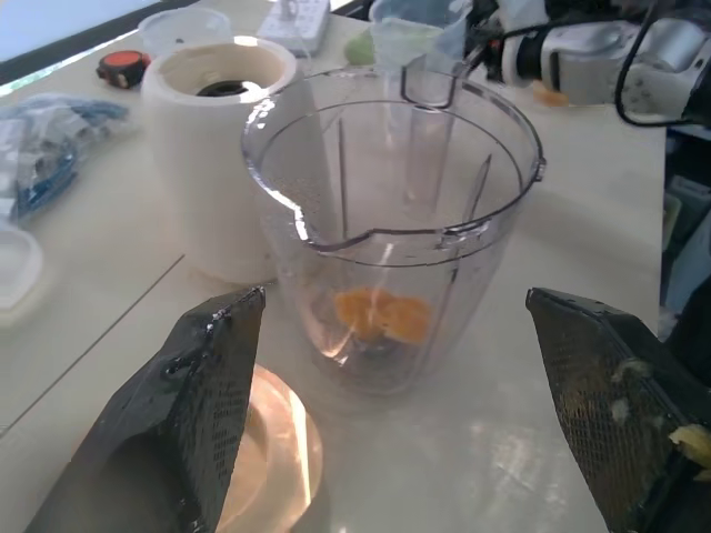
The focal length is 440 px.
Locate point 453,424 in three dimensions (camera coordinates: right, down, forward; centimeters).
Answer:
(6.7, 10.7, 29.1)

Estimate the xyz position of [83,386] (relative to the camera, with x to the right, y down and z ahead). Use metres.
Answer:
(-0.191, 0.087, 0.308)

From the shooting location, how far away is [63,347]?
328 millimetres

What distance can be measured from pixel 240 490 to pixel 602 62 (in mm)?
387

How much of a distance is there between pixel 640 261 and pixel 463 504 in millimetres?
278

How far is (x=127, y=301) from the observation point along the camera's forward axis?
1.166 ft

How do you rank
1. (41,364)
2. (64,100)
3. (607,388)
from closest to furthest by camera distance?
1. (607,388)
2. (41,364)
3. (64,100)

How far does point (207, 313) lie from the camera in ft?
0.26

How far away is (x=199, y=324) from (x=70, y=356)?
1.034 feet

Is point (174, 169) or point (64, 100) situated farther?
point (64, 100)

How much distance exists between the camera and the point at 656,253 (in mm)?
401

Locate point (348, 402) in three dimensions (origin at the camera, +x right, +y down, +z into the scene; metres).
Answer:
(-0.004, 0.095, 0.302)

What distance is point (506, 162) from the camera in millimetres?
213

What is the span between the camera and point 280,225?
0.18 metres

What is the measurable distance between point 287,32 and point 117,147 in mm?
319

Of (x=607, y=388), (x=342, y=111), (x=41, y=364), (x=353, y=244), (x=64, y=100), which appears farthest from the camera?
(x=64, y=100)

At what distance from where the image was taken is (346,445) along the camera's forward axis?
0.924 ft

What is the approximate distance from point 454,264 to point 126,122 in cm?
48.7

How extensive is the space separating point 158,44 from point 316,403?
0.43m

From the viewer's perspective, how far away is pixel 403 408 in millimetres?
299

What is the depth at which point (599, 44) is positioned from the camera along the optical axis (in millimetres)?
328

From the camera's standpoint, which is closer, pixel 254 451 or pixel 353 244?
pixel 353 244

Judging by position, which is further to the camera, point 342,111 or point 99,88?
point 99,88
